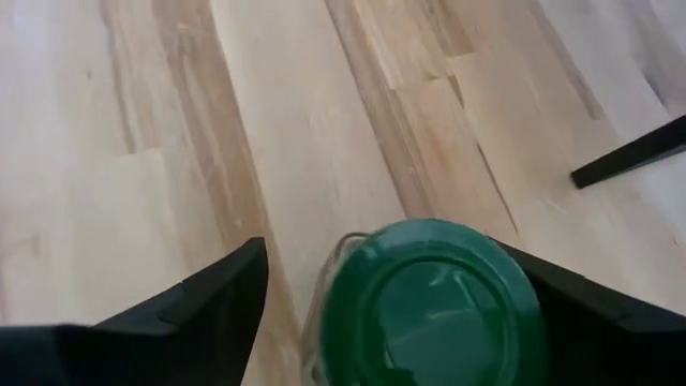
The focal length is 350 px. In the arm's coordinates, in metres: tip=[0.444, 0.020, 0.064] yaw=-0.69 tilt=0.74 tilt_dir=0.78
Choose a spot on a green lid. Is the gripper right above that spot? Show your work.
Green lid: pixel (432, 320)
Spot straight below the gripper: (374, 253)
Offset right in the image ~ 0.003 m
Offset up in the image ~ -0.021 m
Image right, in the arm's axes = (cos(yaw), sin(yaw)) = (cos(-0.69), sin(-0.69)) = (0.771, -0.637)
Image up, in the arm's axes = (-sin(yaw), cos(yaw)) = (0.637, 0.771)
Move = offset right * image right + offset up * image up = 0.003 * (0.771, -0.637) + (-0.021) * (0.637, 0.771) = (-0.011, -0.018) m
New position = tip + move = (0.444, 0.020) + (-0.011, -0.018) = (0.433, 0.002) m
Distance to move = sqrt((-0.011)**2 + (-0.018)**2) = 0.021 m
Lined up (within 0.02 m)? 0.021 >= 0.02, so no
